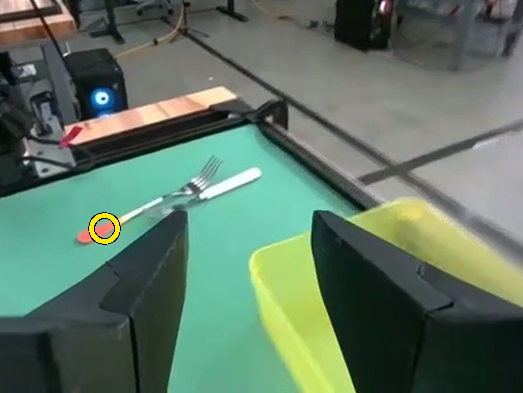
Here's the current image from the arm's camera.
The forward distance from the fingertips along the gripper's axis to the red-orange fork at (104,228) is 333 millimeters.
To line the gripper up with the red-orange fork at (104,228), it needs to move 149 millimeters left.
